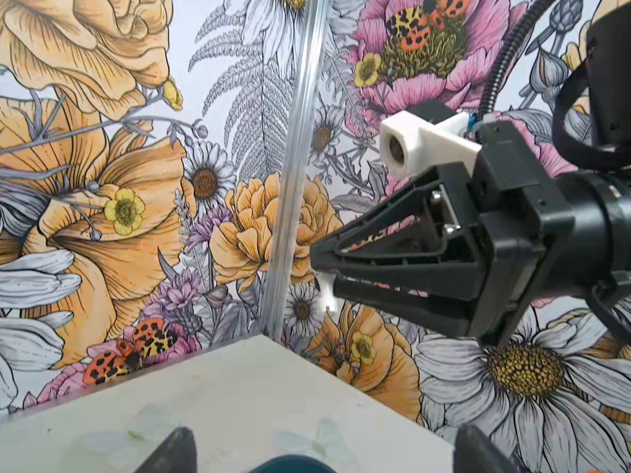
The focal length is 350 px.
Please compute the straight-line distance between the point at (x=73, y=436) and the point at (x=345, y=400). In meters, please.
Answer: My estimate is 0.390 m.
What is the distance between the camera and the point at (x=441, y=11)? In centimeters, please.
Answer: Roughly 61.3 cm from the viewpoint.
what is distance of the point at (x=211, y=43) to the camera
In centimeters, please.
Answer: Around 60.6 cm.
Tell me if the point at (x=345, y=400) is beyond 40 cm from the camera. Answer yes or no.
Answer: Yes
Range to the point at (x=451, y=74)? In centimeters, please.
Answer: The camera is 60.6 cm from the point at (x=451, y=74).
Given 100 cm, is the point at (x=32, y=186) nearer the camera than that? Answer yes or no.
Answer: Yes
